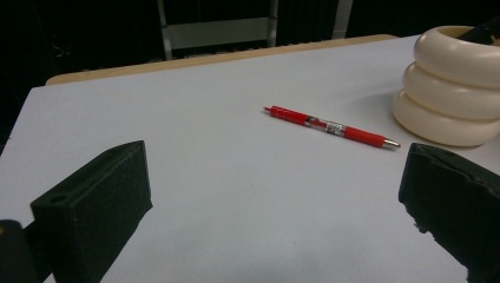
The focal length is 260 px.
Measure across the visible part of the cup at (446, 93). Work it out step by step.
Physical size: about 12.6 cm
Edges: (446, 26), (446, 144)
Size in the image = 144 - 26 = 118 px
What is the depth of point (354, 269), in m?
0.16
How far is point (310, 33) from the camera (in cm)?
223.8
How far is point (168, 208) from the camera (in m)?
0.20
